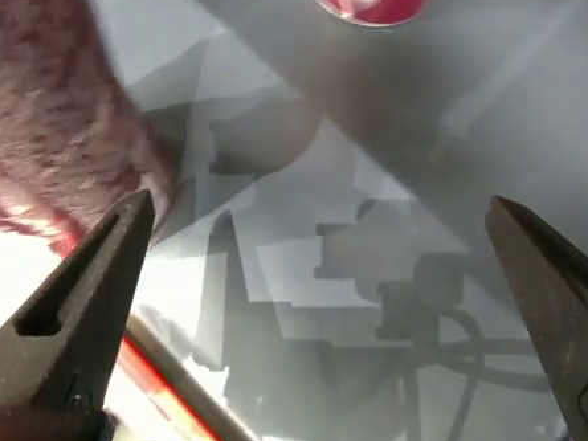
Estimate the true distance between the surface at (167, 13) and the surface at (213, 160). A rough figure will do.
=> 94 mm
What is the distance between the camera and the surface at (248, 367)? A rough figure will do.
=> 175 mm
What is the distance between the camera and the surface at (167, 13)? A rough figure will do.
=> 232 mm
Tell me the distance from the viewpoint to the surface at (337, 81). A rough figure will do.
=> 221 mm
Report the point-to-point distance between the surface at (337, 81) and the surface at (346, 338). A rough figure will do.
=> 127 mm
Looking at this photo, what's the depth of the surface at (213, 160)? A rough figure will do.
=> 203 mm
Which of the surface at (35, 370) and the surface at (555, 178) is the camera farther from?
=> The surface at (555, 178)
